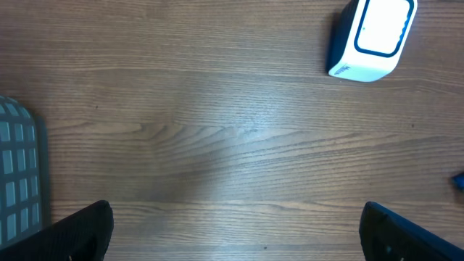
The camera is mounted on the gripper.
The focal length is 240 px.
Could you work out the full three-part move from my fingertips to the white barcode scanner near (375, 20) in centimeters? In gripper coordinates, the offset from the fingertips to the white barcode scanner near (375, 20) is 20.6 centimeters to the right, 6.8 centimeters up and 30.4 centimeters forward.
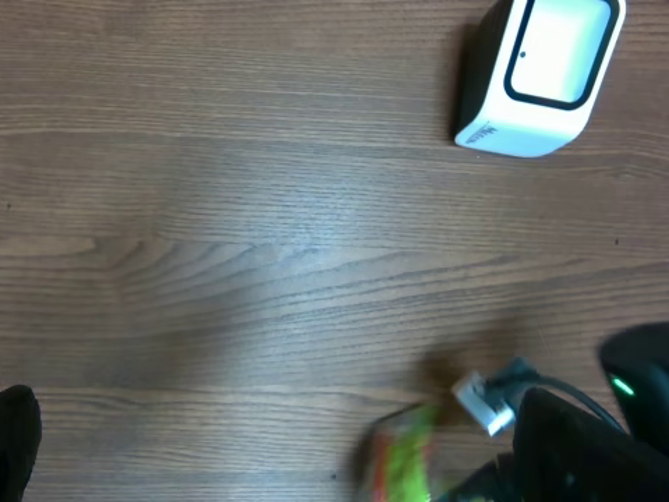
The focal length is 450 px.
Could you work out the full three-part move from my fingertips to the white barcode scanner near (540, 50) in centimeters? In gripper coordinates, the offset from the fingertips to the white barcode scanner near (540, 50) is 20.3 centimeters to the right, 6.0 centimeters up and 30.2 centimeters forward.
